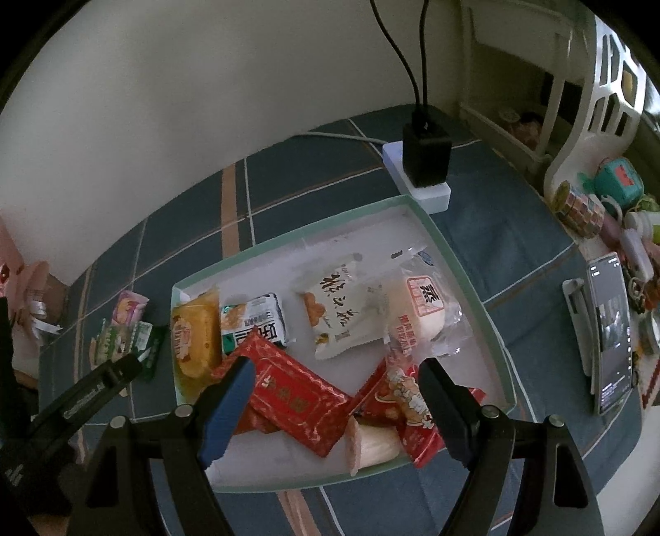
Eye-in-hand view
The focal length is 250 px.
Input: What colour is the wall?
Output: The wall is white.
Input: Guess how far the pale green tray at [289, 243] is from the lens. Use inches.
Output: 10.3 in
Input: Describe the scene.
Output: A tray of packaged snacks sits on a table with a dark checked cloth, with gripper jaws reaching in from the bottom of the view. A black adapter is plugged into a white power strip behind the tray. A phone stands on the right, near a cluster of small colourful items.
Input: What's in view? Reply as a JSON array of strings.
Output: ["tray", "packaged snacks", "checked tablecloth", "black plug-in adapter", "white power strip", "cables", "phone", "white plastic rack", "gripper jaws"]
Input: Depth of the wrapped bun at [421, 305] from the viewer? Use inches.
Output: 6.7 in
